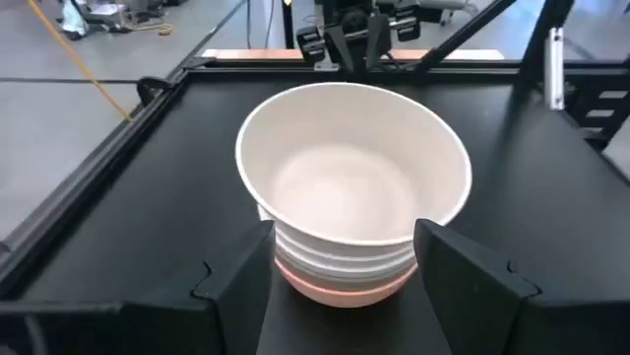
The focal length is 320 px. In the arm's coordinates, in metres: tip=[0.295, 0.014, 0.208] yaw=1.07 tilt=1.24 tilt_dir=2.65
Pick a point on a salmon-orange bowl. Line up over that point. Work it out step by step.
Salmon-orange bowl: at (331, 297)
Where the gripper would land: below the image
Gap right in the image ≈ -0.004 m
Gap up in the image ≈ 0.062 m
Image right, in the arm's axes = (cos(yaw), sin(yaw)) = (cos(1.07), sin(1.07)) = (0.480, 0.877)
Image up, in the arm's axes = (-sin(yaw), cos(yaw)) = (-0.877, 0.480)
Move = gap right × image right + gap up × image up = -0.004 × (0.480, 0.877) + 0.062 × (-0.877, 0.480) = (-0.056, 0.026) m
Target = tip + move = (0.295, 0.014) + (-0.056, 0.026) = (0.239, 0.040) m
Distance to move = √((-0.056)² + 0.026²) = 0.062 m
Already lined up (within 0.02 m)? 0.062 ≥ 0.02, so no
